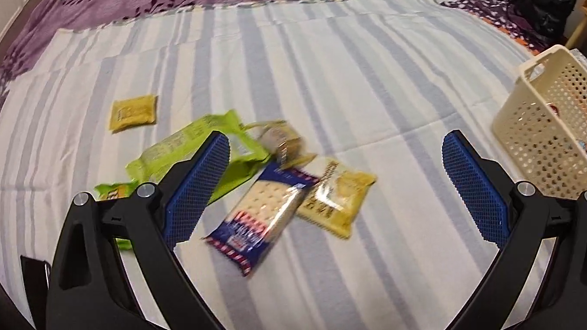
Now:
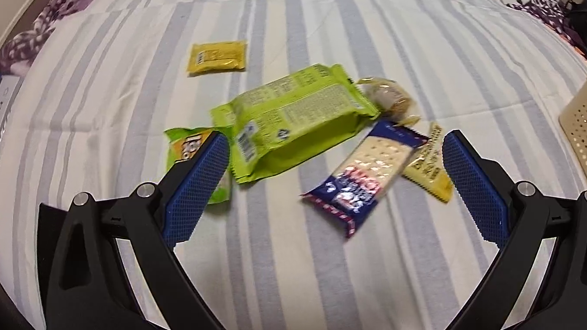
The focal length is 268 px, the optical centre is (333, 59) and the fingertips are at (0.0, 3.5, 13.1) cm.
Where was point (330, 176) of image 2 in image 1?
[223, 222]
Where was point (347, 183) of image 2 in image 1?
[237, 227]
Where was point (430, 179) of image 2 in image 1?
[325, 217]
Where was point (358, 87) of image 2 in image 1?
[248, 132]
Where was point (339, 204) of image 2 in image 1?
[232, 246]
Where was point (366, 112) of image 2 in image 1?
[254, 157]
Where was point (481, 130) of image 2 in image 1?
[389, 158]
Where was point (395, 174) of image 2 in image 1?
[284, 216]
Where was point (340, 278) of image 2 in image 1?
[247, 310]
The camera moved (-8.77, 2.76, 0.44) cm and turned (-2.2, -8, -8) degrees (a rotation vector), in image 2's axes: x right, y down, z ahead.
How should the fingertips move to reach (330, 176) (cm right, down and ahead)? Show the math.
Same point in image 1: (223, 222)
Lens distortion: too large to triangulate
Depth by eye ≈ 21.0 cm
Right of the camera ≈ -0.3 cm
Down from the camera ≈ 9.9 cm
Offset = (right, down, depth) − fingertips = (-0.3, 9.9, 21.0) − (0.0, 3.5, 13.1) = (-0.3, 6.4, 7.9) cm
Is that point where the fingertips would close? no
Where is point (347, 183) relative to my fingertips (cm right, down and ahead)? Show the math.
Same point in image 1: (237, 227)
Lens distortion: too large to triangulate
Depth by eye ≈ 20.4 cm
Right of the camera ≈ 1.1 cm
Down from the camera ≈ 10.3 cm
Offset = (right, down, depth) − fingertips = (1.1, 10.3, 20.4) − (0.0, 3.5, 13.1) = (1.1, 6.8, 7.3) cm
Is that point where the fingertips would close? no
